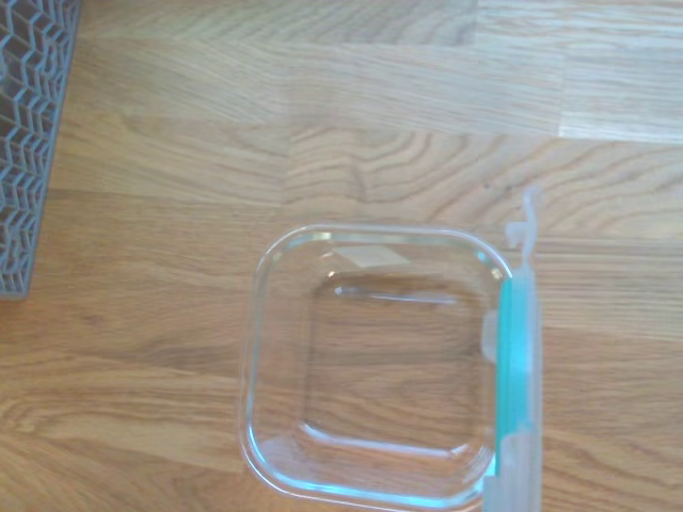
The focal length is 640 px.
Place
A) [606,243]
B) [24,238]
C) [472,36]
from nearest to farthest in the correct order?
[606,243] → [472,36] → [24,238]

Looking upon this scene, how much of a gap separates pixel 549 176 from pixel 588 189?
0.069 feet

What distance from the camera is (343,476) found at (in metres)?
0.34

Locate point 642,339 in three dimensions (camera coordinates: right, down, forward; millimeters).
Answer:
(145, 40, 321)

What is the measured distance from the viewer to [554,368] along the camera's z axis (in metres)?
0.33

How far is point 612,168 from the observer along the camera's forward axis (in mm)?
337

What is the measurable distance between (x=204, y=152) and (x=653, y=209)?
25.5cm

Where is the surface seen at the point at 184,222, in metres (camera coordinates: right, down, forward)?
(-0.100, -0.023, 0.386)

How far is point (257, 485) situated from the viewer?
0.35 m

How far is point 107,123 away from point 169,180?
0.197 ft

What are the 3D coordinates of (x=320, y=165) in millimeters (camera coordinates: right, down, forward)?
(-17, -55, 373)

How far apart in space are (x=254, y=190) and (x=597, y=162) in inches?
7.53

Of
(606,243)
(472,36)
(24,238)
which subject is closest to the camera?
(606,243)

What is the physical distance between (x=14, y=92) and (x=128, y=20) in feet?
0.29

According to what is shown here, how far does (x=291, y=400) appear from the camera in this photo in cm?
35.6

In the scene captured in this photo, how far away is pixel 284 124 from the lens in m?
0.38

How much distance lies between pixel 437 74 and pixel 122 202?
0.674 feet

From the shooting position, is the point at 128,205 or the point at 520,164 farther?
the point at 128,205

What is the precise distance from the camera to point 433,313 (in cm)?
34.5

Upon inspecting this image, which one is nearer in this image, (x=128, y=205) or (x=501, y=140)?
(x=501, y=140)

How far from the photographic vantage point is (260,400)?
0.36 meters

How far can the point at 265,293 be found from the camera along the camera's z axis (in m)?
0.37
